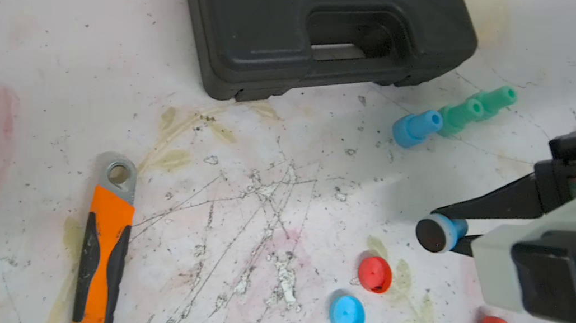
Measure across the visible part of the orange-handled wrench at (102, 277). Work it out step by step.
Actual size ≈ 2.6 cm
Edges: (77, 273), (120, 281)
Size in the image = √((120 - 77)² + (281 - 273)²) = 44 px
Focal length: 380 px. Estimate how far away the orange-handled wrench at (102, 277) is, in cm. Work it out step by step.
Distance from the camera = focal length × actual size / size in the image = 380 × 2.6 / 44 = 22.5 cm
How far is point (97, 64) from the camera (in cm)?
28.3
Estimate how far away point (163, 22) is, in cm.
30.7
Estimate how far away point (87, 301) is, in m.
0.229
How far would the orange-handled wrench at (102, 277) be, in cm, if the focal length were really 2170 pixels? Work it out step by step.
Distance from the camera = focal length × actual size / size in the image = 2170 × 2.6 / 44 = 128.2 cm
